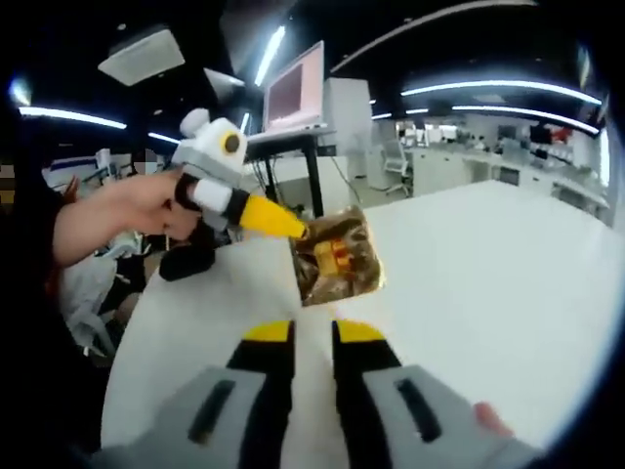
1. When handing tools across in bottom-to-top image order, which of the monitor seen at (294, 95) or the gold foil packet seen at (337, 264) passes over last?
The monitor
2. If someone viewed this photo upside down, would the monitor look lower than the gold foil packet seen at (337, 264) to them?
Yes
